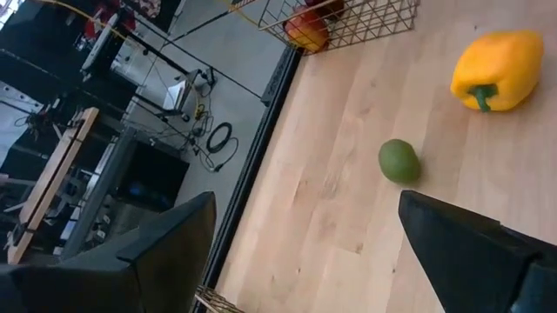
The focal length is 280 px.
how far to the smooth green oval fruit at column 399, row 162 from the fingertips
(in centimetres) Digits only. 26.6
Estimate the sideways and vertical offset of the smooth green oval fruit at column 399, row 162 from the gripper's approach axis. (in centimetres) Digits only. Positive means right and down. [13.2, 6.4]
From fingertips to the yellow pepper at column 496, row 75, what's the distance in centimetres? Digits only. 29.2
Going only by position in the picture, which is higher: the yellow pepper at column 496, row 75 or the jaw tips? the yellow pepper at column 496, row 75
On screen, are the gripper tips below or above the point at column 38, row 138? below
